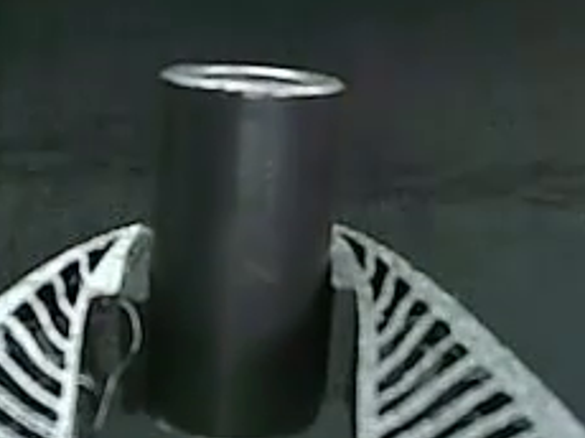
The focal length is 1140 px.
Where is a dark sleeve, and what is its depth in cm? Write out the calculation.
Location: (242, 255)
Endpoints: (152, 243), (329, 263)
Span in pixels = sqrt((329 - 152)^2 + (263 - 243)^2) = 178 px
Actual span: about 1.9 cm
Depth = focal length * actual span / span in pixels = 1140 * 1.9 / 178 = 12.2 cm
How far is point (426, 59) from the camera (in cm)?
42.4
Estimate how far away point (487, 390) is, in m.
0.102
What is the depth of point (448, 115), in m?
0.412
